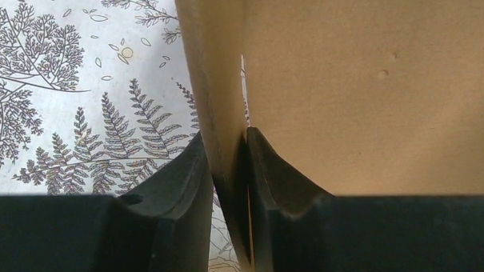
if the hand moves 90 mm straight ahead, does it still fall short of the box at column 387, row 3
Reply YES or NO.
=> NO
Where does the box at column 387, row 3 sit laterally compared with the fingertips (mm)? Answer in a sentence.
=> The left-right offset of the box at column 387, row 3 with respect to the end effector is 65 mm right.
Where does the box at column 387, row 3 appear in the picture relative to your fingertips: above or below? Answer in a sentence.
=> In the picture, the box at column 387, row 3 is above the fingertips.
